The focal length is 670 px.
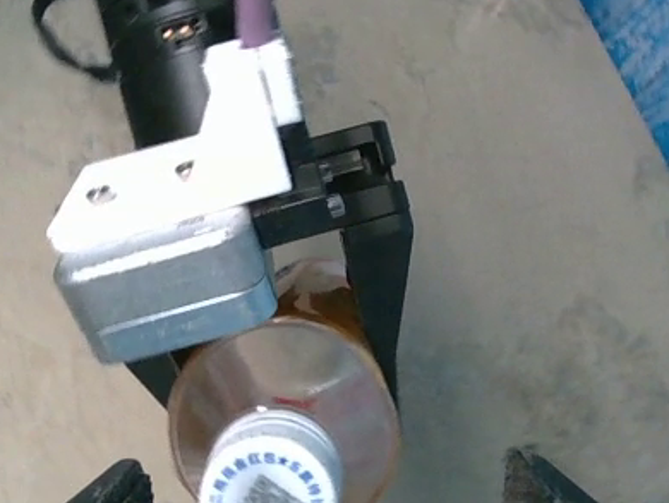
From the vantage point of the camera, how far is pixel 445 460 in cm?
48.4

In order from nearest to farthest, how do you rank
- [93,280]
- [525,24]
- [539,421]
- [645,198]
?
[93,280] → [539,421] → [645,198] → [525,24]

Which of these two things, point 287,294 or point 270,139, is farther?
point 287,294

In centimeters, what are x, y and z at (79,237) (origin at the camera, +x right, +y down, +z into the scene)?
(-5.2, -0.3, 13.5)

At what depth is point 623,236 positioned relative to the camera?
2.178ft

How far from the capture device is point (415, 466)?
475mm

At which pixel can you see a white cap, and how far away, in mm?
(268, 498), 138 mm

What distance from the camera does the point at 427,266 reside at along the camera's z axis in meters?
0.56

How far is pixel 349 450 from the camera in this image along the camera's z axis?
183 millimetres

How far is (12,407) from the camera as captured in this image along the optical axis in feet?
1.32

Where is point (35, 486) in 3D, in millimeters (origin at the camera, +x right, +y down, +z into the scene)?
(-176, 138, 387)

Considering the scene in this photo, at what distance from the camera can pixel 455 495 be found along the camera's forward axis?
47.4cm

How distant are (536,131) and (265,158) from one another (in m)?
0.61

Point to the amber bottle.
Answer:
[285, 404]

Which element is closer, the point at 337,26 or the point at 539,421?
the point at 539,421

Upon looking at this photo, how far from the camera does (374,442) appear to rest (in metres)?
0.18

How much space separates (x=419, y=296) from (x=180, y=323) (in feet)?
1.38

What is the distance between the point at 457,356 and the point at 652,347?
0.20 m
